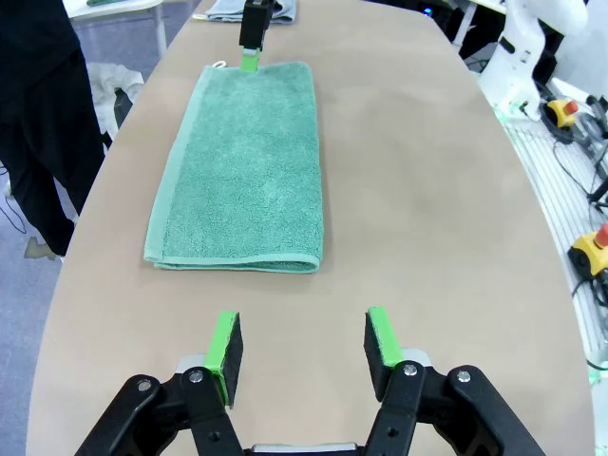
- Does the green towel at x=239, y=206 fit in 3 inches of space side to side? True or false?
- False
